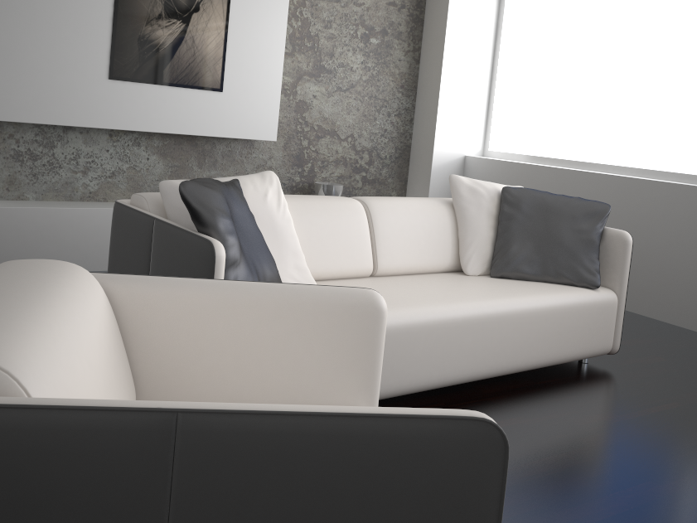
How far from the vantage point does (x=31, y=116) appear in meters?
4.06

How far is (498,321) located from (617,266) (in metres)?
0.89

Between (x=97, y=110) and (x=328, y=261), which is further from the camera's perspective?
(x=97, y=110)

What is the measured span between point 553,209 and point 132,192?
8.88 ft

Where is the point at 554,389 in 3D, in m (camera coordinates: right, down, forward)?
(0.88, 0.54, 3.23)

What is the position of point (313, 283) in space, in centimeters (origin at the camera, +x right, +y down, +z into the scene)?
(-14, 8, 297)

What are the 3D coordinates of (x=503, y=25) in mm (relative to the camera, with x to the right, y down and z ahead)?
(1291, -1957, 5895)

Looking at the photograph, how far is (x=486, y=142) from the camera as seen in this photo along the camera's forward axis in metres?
6.10

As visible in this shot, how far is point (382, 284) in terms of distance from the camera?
3.16 m

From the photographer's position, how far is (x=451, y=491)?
3.47ft

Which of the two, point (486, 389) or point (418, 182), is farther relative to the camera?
point (418, 182)

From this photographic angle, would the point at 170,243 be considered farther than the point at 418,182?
No

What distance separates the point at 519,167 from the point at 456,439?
15.6 ft

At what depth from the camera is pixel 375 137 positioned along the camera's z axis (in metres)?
5.81

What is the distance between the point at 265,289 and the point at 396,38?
4.48 meters

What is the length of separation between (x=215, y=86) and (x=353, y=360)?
3.31m

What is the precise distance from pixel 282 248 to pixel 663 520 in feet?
5.12

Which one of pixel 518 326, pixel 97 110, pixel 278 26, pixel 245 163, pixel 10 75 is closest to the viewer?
pixel 518 326

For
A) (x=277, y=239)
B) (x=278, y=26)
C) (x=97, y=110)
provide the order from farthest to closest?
(x=278, y=26) > (x=97, y=110) > (x=277, y=239)

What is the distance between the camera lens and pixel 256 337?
5.56 feet

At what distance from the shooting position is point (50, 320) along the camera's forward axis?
3.91 feet

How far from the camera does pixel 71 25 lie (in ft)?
13.3

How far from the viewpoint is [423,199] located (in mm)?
3630
